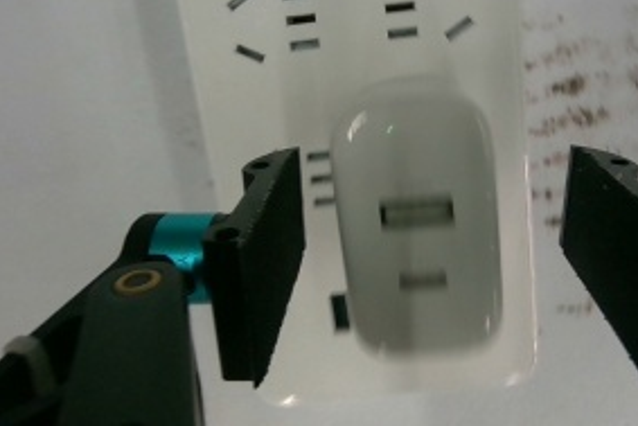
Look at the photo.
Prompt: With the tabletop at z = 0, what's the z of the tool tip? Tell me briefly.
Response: The tool tip's height over the tabletop is 4.8 centimeters.

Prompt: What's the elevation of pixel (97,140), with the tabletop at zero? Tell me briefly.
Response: Pixel (97,140) is 0.0 centimeters above the tabletop.

